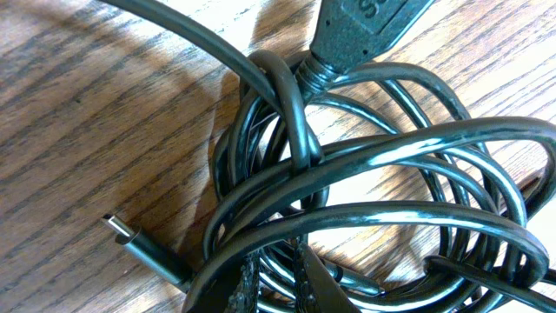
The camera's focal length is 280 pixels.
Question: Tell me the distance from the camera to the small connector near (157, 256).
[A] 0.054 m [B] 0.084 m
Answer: [B]

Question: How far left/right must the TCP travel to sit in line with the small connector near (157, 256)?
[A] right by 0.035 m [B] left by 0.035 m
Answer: [B]

